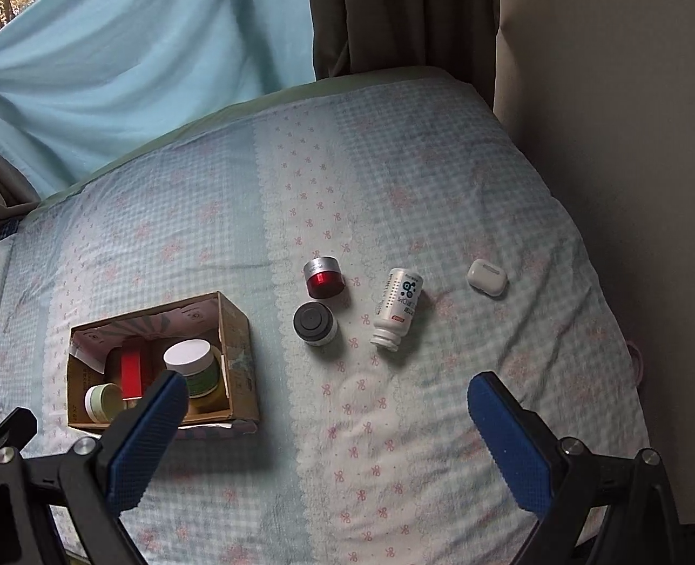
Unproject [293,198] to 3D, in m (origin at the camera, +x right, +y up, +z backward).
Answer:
(-0.096, 0.151, -0.576)

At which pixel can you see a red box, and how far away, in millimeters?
(131, 370), 434 millimeters

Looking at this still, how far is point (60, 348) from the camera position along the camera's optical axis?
513 mm

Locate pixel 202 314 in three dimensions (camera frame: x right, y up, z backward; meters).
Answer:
(-0.208, -0.046, -0.445)

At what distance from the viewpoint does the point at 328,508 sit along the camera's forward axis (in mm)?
358

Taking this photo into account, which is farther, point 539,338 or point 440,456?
point 539,338

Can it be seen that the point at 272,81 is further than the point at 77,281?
Yes

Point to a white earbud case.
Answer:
[487,278]

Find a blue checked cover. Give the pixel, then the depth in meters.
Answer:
(433, 181), 0.548 meters

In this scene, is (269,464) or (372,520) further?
(269,464)

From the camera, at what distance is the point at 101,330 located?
0.431 meters

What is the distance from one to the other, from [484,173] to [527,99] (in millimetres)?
356

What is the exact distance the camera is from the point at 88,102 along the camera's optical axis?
0.720m

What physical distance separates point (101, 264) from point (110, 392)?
32.5 cm

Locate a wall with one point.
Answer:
[622, 127]

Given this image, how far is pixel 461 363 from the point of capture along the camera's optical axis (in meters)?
0.421

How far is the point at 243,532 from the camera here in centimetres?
34.5

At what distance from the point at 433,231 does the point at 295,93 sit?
0.513 meters

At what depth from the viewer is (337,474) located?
379mm

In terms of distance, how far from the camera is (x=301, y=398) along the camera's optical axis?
436 mm

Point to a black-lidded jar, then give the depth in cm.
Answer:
(316,324), 43.0 cm

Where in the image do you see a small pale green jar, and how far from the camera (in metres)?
(101, 400), 0.388 metres

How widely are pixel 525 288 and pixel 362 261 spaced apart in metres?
0.253
